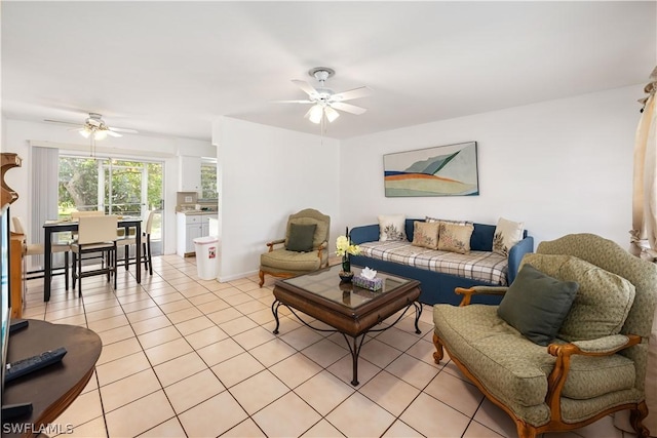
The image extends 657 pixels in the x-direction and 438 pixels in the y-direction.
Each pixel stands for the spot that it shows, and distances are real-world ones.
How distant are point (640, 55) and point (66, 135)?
711 centimetres

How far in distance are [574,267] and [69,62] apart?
4.14m

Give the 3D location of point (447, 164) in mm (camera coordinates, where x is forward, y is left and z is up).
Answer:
(4164, -1747, 802)

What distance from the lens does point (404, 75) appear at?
2633 millimetres

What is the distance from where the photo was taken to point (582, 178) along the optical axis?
3.16 metres

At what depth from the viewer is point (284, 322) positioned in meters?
2.90

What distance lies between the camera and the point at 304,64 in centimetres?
236

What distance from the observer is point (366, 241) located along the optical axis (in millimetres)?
4387

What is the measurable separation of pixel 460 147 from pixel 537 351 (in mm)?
3084

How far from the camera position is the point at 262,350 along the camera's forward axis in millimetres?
2389

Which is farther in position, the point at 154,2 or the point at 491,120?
the point at 491,120

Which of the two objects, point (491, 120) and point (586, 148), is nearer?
point (586, 148)

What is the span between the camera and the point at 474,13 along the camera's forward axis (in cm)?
176

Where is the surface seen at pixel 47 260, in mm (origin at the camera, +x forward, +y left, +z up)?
(3389, 3367, -492)

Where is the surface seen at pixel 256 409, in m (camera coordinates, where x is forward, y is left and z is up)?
(1.75, 0.45, -1.18)

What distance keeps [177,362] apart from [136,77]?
2.60m

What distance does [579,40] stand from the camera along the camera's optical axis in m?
2.06

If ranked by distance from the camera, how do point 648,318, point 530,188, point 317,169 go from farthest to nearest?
1. point 317,169
2. point 530,188
3. point 648,318

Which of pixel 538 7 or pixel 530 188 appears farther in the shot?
pixel 530 188

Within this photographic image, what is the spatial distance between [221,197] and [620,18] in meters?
4.19

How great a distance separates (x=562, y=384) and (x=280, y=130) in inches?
175

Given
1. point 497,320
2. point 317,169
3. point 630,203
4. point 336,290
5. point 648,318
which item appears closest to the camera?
point 648,318

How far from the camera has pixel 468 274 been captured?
120 inches
